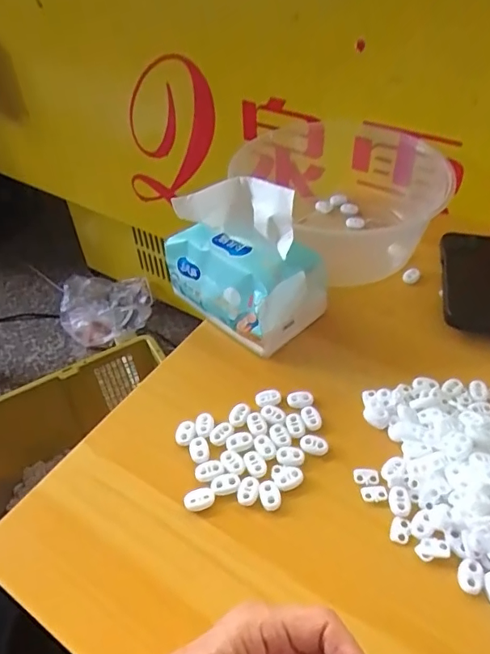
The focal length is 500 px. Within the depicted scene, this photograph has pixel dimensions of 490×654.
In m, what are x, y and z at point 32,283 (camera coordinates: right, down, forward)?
(-0.574, -0.117, 1.362)

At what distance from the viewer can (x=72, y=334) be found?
1.21 metres

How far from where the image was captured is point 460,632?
1.050 ft

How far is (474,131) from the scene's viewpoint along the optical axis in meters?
1.02

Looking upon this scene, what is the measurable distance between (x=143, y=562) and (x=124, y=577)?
0.052ft

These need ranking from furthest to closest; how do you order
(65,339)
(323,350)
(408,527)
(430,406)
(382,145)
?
(65,339) > (382,145) > (323,350) > (430,406) > (408,527)

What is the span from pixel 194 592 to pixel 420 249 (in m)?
0.42

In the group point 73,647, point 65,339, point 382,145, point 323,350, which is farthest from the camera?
point 65,339

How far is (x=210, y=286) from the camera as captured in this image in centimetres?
49.2

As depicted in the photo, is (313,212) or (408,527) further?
(313,212)

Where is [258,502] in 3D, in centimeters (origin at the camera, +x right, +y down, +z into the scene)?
(1.0, 13.2, 37.9)

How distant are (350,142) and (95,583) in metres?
0.57

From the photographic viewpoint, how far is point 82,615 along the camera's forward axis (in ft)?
1.10

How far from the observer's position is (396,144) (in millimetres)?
615

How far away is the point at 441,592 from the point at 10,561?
0.30 m

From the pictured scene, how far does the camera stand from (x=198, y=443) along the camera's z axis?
412mm

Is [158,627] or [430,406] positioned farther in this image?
[430,406]

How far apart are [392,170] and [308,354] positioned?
11.74 inches

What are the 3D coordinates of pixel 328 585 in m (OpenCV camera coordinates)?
(0.056, 0.173, 0.337)

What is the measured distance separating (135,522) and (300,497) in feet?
0.41

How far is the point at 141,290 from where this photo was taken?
124.2cm

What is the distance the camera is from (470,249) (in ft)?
1.88
